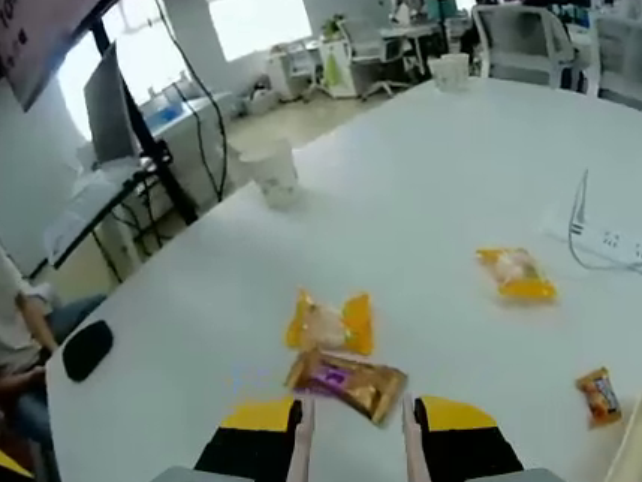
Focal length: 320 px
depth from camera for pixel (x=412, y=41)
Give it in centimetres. 307.9
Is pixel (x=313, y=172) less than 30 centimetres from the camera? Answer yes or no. No.
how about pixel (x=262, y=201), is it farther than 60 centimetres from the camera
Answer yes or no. No.
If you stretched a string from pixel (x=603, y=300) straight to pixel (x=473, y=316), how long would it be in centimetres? 12.6
